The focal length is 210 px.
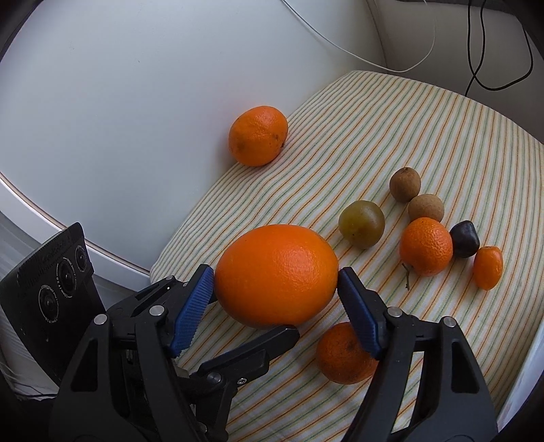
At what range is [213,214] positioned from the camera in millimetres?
234

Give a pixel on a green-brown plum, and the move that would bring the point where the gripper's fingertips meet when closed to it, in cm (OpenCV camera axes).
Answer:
(361,223), offset (5.5, -3.1, -0.5)

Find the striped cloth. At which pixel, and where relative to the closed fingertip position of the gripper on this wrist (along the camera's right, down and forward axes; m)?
(425, 136), offset (0.148, -0.114, 0.024)

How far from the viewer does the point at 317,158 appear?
0.21 meters

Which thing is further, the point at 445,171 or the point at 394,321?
the point at 445,171

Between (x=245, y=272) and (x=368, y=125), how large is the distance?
194mm

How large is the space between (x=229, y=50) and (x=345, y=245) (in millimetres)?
238

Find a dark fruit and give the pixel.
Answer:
[464, 239]

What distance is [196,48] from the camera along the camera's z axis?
162 mm

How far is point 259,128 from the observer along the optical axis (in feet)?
0.64

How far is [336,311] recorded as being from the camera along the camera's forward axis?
0.12 m

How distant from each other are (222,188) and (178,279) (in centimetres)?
12.0

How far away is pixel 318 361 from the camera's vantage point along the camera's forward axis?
93 mm

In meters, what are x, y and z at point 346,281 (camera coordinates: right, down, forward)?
(0.038, 0.033, 0.099)

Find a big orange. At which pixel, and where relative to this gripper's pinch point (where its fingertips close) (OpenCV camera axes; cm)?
(277, 274), offset (0.1, -0.9, -3.4)

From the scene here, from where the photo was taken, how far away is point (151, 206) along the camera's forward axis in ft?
0.76

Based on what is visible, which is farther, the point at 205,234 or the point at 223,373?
the point at 205,234

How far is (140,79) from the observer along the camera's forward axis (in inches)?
5.86

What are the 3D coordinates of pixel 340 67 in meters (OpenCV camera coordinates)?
(0.113, -0.246, 0.271)

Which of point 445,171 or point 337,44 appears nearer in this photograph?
point 445,171

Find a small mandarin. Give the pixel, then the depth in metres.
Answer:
(343, 354), 0.084 metres

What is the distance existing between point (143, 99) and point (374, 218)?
238mm

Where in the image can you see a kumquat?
[488, 267]
